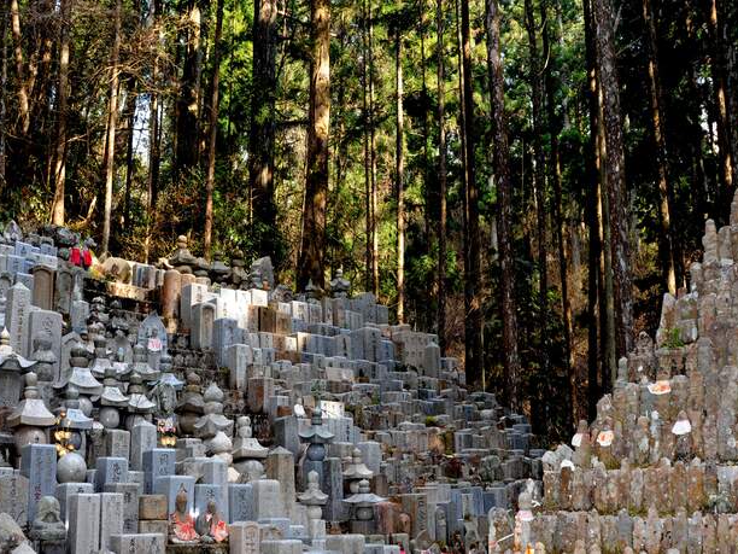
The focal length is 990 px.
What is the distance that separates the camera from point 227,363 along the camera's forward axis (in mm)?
15068

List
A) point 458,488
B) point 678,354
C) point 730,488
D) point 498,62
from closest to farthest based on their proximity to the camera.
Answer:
point 730,488, point 678,354, point 458,488, point 498,62

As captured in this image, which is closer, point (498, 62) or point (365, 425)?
point (365, 425)

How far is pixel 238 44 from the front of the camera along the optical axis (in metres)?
32.0

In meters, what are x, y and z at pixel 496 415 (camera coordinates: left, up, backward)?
(-2.46, -2.68, -19.16)

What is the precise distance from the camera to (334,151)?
35.6m

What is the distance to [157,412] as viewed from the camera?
1244 cm

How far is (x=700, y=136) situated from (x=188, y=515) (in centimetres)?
1756

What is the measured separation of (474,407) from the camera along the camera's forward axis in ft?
61.8

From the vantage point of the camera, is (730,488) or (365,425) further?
(365,425)

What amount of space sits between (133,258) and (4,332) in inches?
487

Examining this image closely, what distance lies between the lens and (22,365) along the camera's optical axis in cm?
1108

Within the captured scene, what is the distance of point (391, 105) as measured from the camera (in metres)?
32.0

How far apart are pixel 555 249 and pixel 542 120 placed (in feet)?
33.0

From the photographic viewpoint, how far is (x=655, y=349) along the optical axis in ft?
41.0

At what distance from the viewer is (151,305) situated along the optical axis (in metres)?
16.3

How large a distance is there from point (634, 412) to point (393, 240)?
884 inches

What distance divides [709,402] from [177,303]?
28.5 feet

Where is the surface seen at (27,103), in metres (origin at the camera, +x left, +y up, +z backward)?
(7.68, 3.90, -21.94)

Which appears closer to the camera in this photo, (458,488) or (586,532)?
(586,532)

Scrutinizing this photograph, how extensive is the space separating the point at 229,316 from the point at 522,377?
41.1ft

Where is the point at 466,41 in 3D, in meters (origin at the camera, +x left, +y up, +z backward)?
(-2.34, 5.66, -23.84)

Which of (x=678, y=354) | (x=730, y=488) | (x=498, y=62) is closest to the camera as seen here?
(x=730, y=488)
